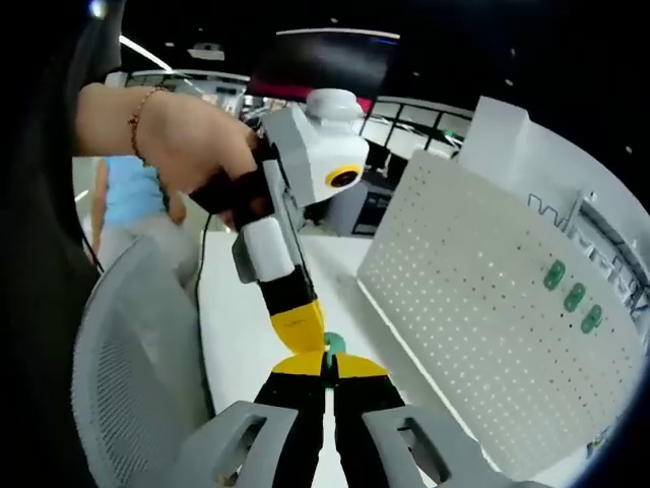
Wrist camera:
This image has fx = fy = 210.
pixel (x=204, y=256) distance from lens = 17.7 in.
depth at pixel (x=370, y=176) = 102.3 in.
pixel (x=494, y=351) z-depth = 9.9 in.
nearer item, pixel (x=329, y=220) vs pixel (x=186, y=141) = Pixel (x=186, y=141).
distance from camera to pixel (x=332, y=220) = 104.0 in.
